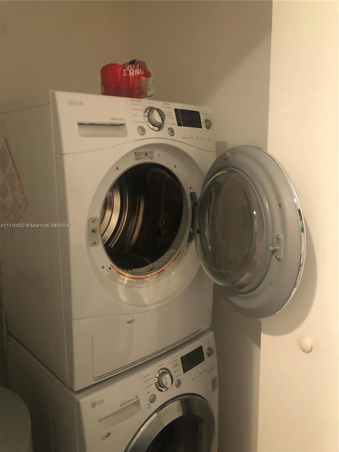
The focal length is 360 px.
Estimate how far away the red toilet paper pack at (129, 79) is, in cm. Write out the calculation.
Endpoints: (100, 79), (153, 79)
Actual size: about 15.9 cm
Apparent size = 153 - 100 = 53 px
Depth = focal length * actual size / apparent size = 360 * 15.9 / 53 = 108.0 cm
